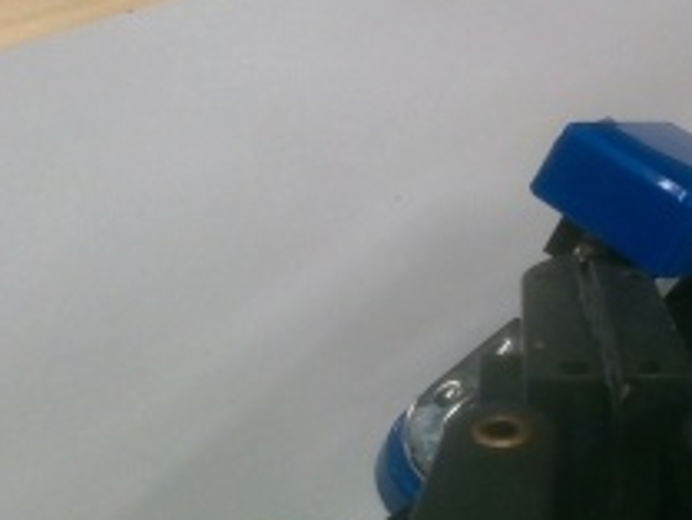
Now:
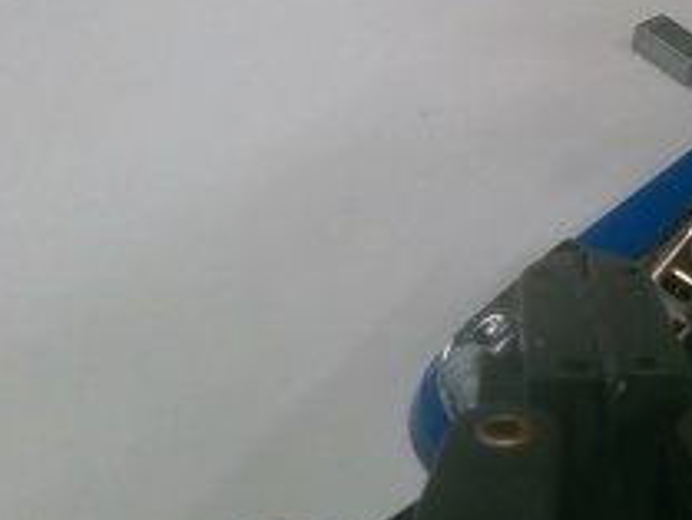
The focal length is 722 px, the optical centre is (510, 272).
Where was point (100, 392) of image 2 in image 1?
[107, 439]
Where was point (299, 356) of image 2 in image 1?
[282, 411]
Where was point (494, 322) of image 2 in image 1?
[452, 388]
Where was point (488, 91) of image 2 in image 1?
[451, 177]
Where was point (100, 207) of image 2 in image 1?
[104, 271]
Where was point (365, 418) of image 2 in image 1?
[338, 467]
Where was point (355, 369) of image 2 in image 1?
[330, 424]
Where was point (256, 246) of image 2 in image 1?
[245, 313]
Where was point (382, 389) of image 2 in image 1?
[352, 441]
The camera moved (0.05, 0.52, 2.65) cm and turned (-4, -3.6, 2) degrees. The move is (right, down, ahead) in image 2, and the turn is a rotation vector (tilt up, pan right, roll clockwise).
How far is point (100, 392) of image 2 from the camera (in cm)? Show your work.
Same point in image 1: (107, 439)
Lens distortion: small
With the camera's turn undone = (107, 439) rotated by (4, 3.6, -2) degrees = (174, 395)
Shift in x = 174 − 100 = 74 px
Pixels from centre = 174 − 510 = -336 px
Depth = (focal length × move right − pixels from centre × move ahead) / shift = (722 × 0.05 − (-336) × 2.65) / 74 = (36.1 − (-890.4)) / 74 = 926.5 / 74 = 12.5 cm
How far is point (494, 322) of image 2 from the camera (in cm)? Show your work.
Same point in image 1: (452, 388)
Lens distortion: small
With the camera's turn undone = (452, 388) rotated by (4, 3.6, -2) degrees = (501, 338)
Shift in y = 338 − 322 = 16 px
Pixels from centre = 338 − 272 = 66 px
Depth = (focal length × move down − pixels from centre × move ahead) / shift = (722 × 0.52 − 66 × 2.65) / 16 = (375.44 − 174.9) / 16 = 200.54 / 16 = 12.5 cm
